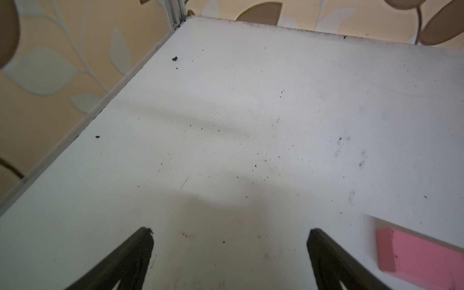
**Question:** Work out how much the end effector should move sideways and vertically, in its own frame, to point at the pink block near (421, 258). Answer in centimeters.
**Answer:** Right 13.6 centimeters, down 3.3 centimeters.

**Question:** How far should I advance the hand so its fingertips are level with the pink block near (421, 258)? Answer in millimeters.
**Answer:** Approx. 6 millimeters.

